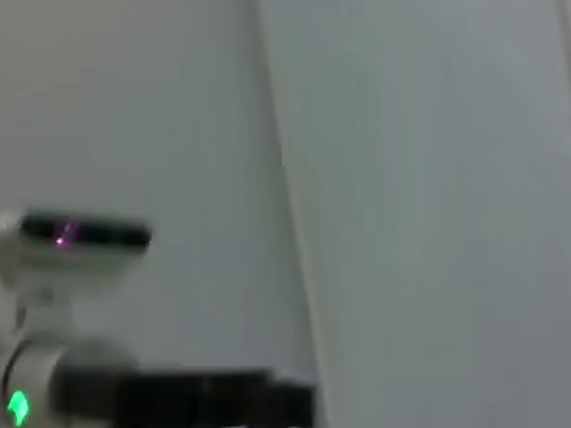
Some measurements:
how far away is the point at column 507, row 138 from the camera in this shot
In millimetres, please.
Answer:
Close to 736 mm.
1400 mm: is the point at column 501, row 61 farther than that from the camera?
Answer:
No.
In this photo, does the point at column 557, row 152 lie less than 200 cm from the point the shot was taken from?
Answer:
Yes.
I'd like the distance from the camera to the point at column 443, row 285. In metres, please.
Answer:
Estimated at 0.824 m.
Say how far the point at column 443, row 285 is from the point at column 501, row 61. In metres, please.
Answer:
approx 0.203 m
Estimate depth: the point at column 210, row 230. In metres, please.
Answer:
It's 0.953 m away.
